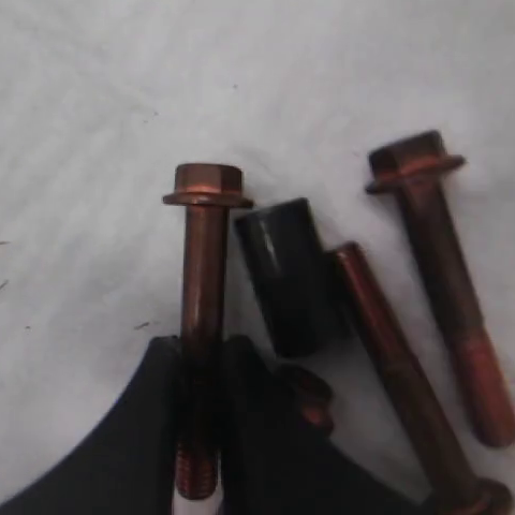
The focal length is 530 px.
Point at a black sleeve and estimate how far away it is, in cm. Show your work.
Position in the image: (287, 279)
Opposite edges: (268, 206), (314, 351)
Apparent size = √((314 - 268)² + (351 - 206)²) = 152 px
Real size ≈ 3.4 cm
Depth = focal length · real size / apparent size = 530 · 3.4 / 152 = 11.9 cm
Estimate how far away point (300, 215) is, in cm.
11.5
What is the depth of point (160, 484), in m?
0.068
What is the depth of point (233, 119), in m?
0.127
